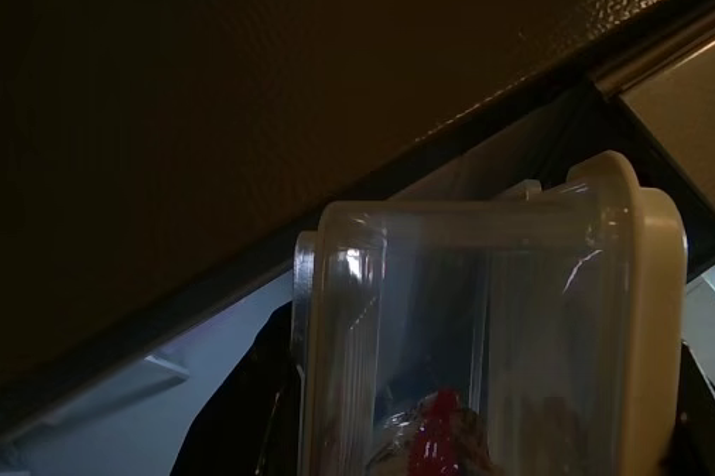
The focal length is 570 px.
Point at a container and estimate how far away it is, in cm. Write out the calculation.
Pixel: (582, 358)
Opposite edges: (308, 359), (677, 373)
Size in the image = √((677 - 308)² + (373 - 359)²) = 369 px
Actual size ≈ 5.0 cm
Distance from the camera = focal length × actual size / size in the image = 570 × 5.0 / 369 = 7.7 cm
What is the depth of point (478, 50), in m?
0.182
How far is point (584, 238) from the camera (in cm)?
7.6
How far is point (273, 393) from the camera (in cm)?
7.7
